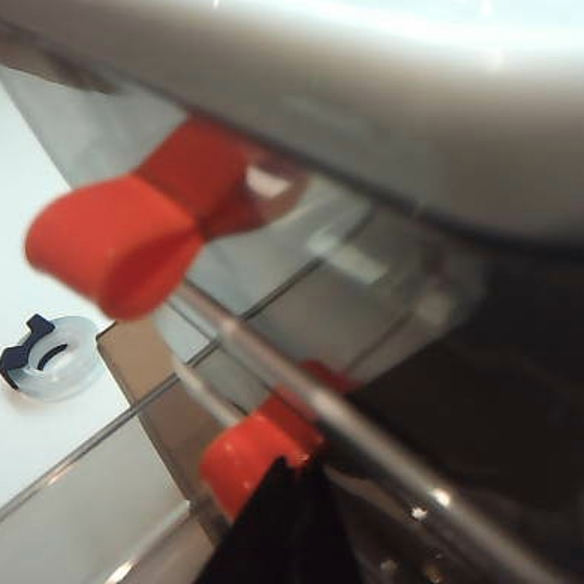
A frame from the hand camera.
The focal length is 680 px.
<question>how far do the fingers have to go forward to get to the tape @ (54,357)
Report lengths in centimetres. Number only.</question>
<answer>22.1</answer>
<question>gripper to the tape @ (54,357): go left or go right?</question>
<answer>left</answer>
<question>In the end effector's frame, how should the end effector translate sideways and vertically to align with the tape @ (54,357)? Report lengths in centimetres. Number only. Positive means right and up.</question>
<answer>(-16.8, -18.2)</answer>
